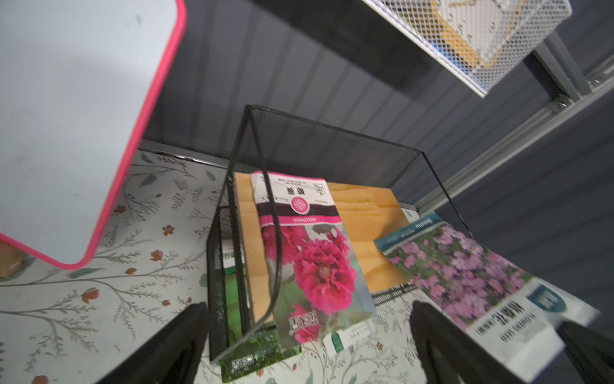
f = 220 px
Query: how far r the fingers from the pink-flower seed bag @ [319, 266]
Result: roughly 5.3 in
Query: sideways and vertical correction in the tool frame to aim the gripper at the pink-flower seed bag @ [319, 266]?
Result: right by 0.5 in, down by 3.2 in
